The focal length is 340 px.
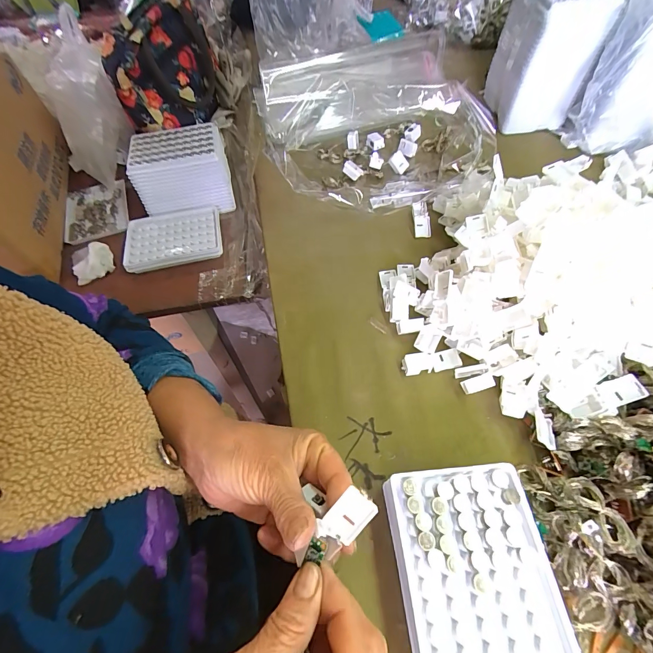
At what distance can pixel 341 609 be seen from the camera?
166mm

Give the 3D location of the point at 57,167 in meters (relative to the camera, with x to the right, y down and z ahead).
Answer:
(-0.431, -0.255, 0.553)

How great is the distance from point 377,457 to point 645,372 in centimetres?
24.7

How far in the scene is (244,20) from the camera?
0.738 meters

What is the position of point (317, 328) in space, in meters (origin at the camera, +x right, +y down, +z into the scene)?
(-0.009, 0.002, 0.370)

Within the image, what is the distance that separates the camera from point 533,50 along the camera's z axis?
0.466 m

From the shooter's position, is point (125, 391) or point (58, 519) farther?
point (125, 391)

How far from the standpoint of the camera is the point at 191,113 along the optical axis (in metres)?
0.583

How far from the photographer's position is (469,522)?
0.240 meters

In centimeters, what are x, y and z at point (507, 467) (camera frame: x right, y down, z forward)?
(13.6, 10.6, 25.9)

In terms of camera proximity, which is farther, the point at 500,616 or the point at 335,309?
the point at 335,309

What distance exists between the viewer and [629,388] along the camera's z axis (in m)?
0.273

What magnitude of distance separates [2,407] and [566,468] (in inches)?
15.47

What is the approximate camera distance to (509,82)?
1.752 ft

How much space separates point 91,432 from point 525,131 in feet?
2.233

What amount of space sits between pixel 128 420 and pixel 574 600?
0.325m

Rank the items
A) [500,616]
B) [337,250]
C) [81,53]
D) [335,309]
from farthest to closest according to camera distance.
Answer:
[81,53], [337,250], [335,309], [500,616]

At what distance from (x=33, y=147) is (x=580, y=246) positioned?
693mm

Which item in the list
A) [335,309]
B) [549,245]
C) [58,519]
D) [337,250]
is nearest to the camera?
[58,519]

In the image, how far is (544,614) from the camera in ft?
0.711

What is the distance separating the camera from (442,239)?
16.48 inches

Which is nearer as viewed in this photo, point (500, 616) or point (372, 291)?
point (500, 616)

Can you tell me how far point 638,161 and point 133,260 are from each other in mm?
688
